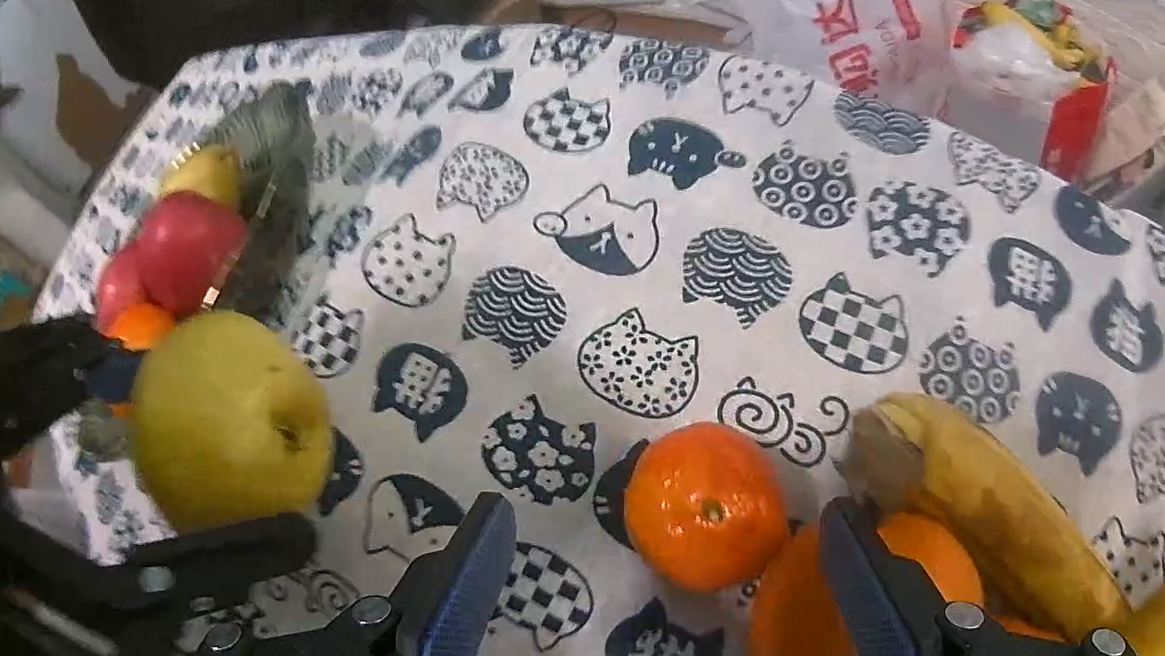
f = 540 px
If they were exactly equal in size, which would fill more of the frame: the banana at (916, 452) or the red apple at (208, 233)?
Answer: the banana
If you flipped this picture across its vertical axis, on which side of the banana would the orange at (707, 519) be: left or right?
Answer: right
To widen the gap between the orange at (707, 519) and the banana, which way in the picture should the orange at (707, 519) be slid, right or left?
Answer: left
Is the pixel column number of the red apple lower than that of the image's centre column?
Answer: yes
